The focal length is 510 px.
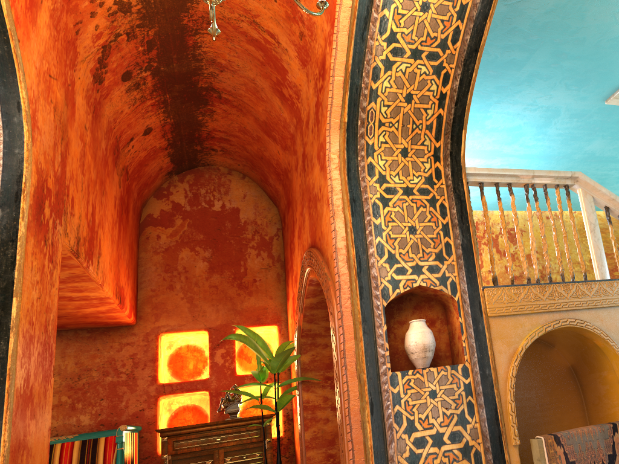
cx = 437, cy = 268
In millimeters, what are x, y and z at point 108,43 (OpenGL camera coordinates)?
(-3088, 2119, -4832)

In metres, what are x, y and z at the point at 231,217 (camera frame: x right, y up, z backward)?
(-3.22, 0.81, -8.15)

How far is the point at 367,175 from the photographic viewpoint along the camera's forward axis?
4.27 meters

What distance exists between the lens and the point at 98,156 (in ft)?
17.2

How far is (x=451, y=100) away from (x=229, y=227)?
5.04 m

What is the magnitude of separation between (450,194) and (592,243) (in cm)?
156

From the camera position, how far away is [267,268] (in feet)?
26.7

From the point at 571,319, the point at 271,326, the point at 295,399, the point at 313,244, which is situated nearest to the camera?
the point at 571,319

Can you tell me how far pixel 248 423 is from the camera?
686 cm

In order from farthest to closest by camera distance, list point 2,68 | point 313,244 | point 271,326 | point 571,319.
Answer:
point 271,326, point 313,244, point 571,319, point 2,68

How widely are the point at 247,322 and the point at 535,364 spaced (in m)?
4.65

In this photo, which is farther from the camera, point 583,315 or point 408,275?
point 583,315

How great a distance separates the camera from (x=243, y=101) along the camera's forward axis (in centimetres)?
658

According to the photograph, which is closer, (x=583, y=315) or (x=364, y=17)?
(x=364, y=17)

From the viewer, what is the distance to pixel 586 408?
526cm

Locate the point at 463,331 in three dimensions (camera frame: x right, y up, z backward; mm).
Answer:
(250, -508, -4181)

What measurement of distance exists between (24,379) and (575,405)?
4538mm

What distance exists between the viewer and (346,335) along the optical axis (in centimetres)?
385

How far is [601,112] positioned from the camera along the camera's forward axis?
6.76 m

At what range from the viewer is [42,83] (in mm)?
3645

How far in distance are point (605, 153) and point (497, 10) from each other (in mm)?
3981

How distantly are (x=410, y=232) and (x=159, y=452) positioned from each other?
17.3 feet

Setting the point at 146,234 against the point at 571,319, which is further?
the point at 146,234
